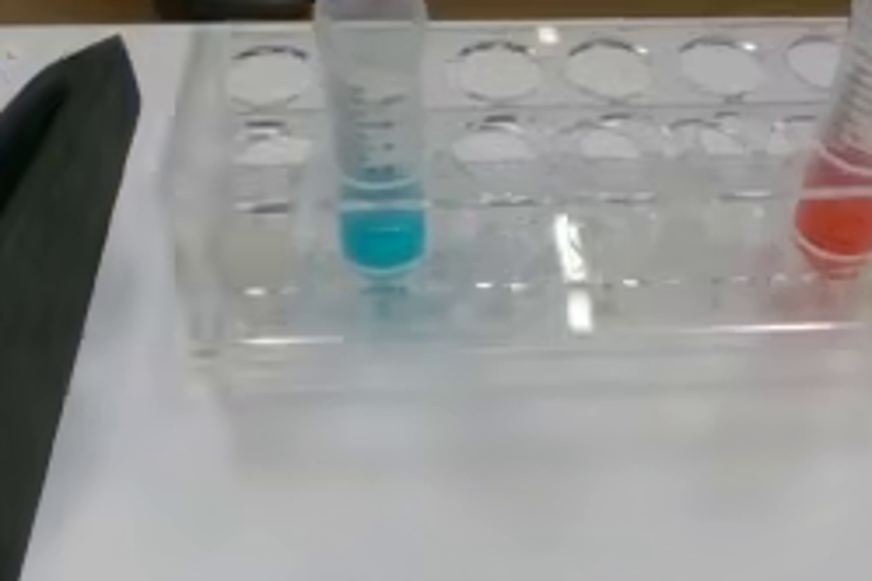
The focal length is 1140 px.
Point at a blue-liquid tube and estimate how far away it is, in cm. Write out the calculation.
Pixel: (376, 5)
Edge pixels: (334, 126), (421, 126)
Span in pixels = 421 - 334 = 87 px
Real span ≈ 2.5 cm
Depth = focal length × real span / span in pixels = 1140 × 2.5 / 87 = 32.8 cm
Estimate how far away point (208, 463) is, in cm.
33.4
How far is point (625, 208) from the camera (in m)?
0.375
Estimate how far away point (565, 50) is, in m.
0.379
